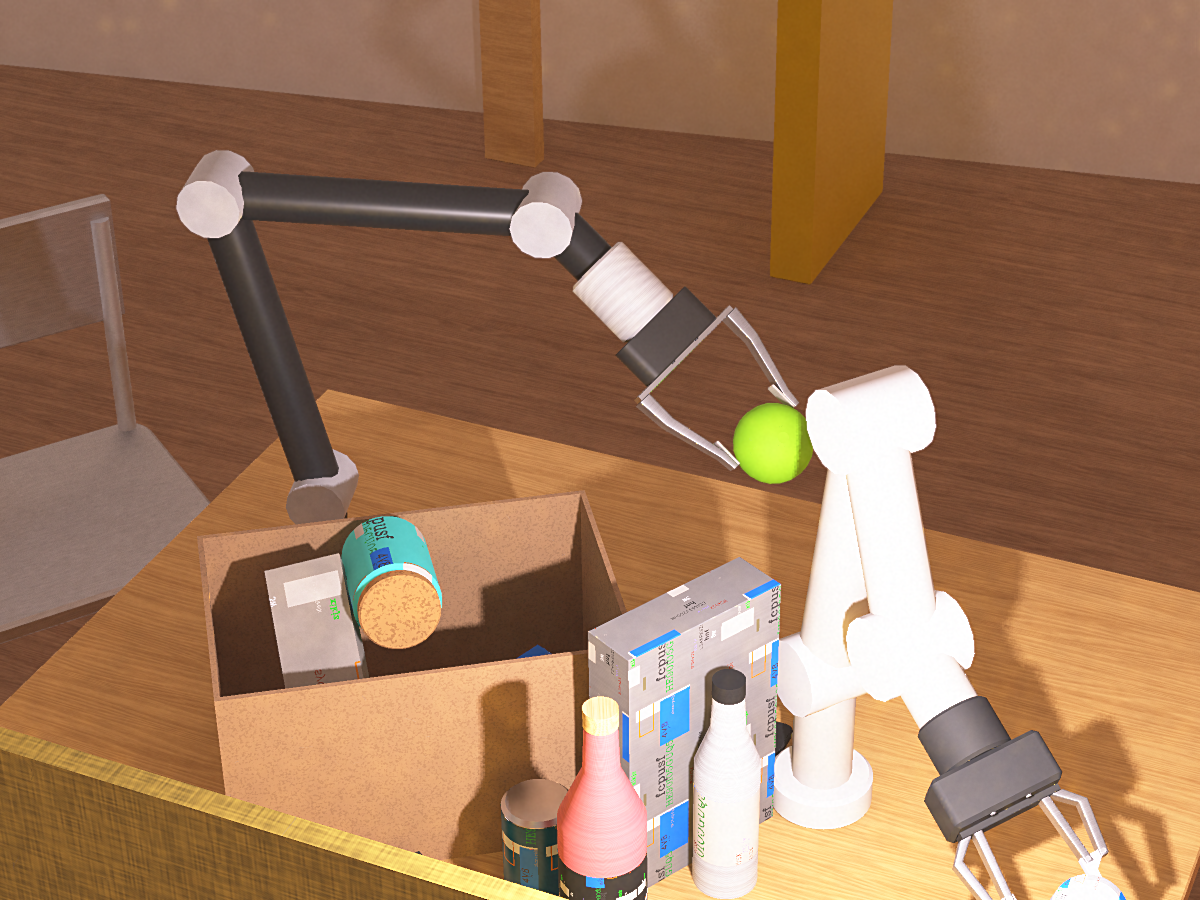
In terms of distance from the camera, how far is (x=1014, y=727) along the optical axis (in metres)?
2.46

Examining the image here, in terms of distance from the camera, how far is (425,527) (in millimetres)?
2410

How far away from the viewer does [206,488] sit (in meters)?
4.49

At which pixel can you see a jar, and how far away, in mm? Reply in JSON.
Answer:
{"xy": [392, 582], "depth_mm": 2266}

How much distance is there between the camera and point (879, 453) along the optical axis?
206.5cm

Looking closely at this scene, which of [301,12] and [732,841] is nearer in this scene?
[732,841]

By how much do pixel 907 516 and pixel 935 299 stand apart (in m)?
3.02

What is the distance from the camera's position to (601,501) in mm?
2807

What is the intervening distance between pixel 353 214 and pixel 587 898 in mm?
732

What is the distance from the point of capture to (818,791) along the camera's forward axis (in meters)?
2.33

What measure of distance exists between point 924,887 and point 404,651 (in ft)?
1.90

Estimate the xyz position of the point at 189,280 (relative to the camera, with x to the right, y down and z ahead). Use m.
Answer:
(-0.860, -0.355, 5.158)

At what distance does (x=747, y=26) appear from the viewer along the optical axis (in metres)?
5.55

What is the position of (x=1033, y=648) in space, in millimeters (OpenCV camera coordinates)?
(452, 207, 2566)

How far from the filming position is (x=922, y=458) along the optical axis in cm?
454.9

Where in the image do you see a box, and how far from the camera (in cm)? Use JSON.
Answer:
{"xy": [676, 692], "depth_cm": 217.0}

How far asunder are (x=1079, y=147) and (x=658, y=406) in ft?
10.78

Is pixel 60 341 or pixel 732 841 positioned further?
pixel 60 341
